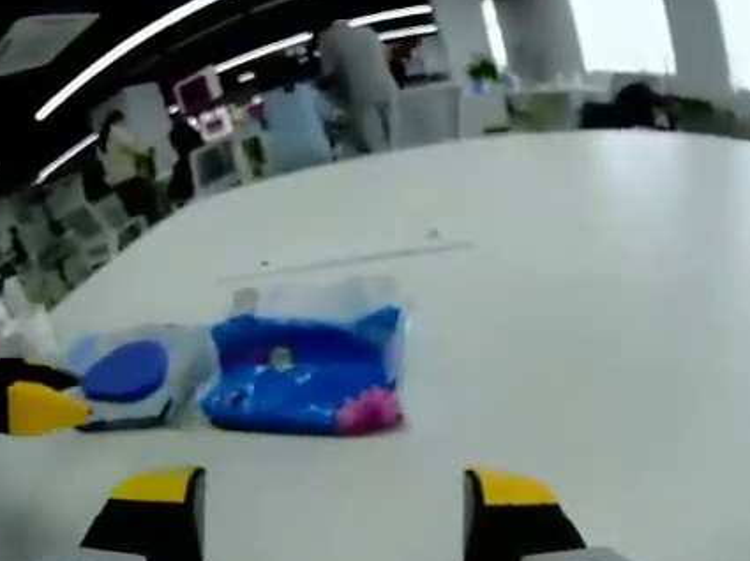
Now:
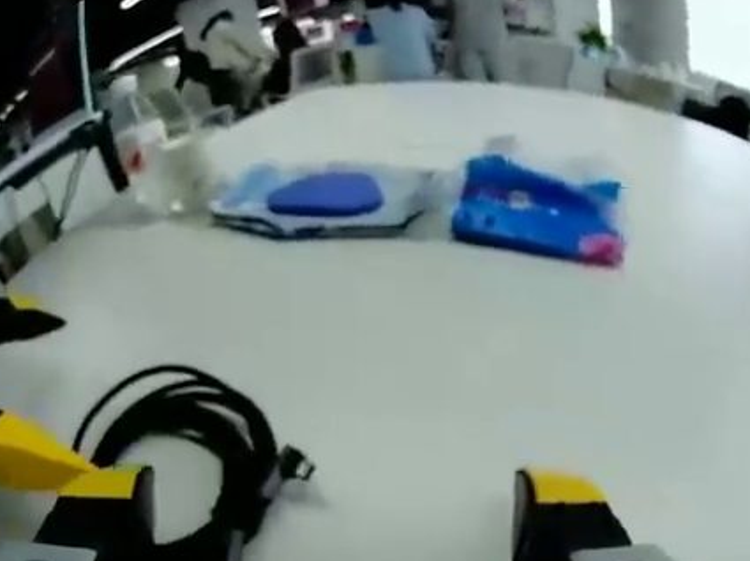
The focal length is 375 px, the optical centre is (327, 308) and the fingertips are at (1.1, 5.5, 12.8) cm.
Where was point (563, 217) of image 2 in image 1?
[331, 374]
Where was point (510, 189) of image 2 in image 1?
[272, 348]
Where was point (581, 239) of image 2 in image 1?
[345, 404]
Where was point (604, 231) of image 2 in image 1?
[378, 384]
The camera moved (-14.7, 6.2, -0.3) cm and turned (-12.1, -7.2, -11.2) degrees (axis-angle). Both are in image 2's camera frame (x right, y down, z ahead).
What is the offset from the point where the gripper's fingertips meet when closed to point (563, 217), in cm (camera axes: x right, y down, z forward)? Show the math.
In image 1: (331, 374)
Lens distortion: too large to triangulate
Depth ≈ 23.2 cm
Right of the camera ≈ 17.5 cm
Down from the camera ≈ -6.7 cm
From the fingertips = (right, down, depth) - fingertips = (17.5, -6.7, 23.2) - (1.1, 5.5, 12.8) = (16.4, -12.2, 10.4) cm
Between the fingers? no
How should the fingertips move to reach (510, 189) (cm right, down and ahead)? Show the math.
In image 1: (272, 348)
Lens distortion: too large to triangulate
Depth ≈ 25.5 cm
Right of the camera ≈ 14.2 cm
Down from the camera ≈ -9.2 cm
From the fingertips = (right, down, depth) - fingertips = (14.2, -9.2, 25.5) - (1.1, 5.5, 12.8) = (13.1, -14.7, 12.7) cm
Between the fingers? no
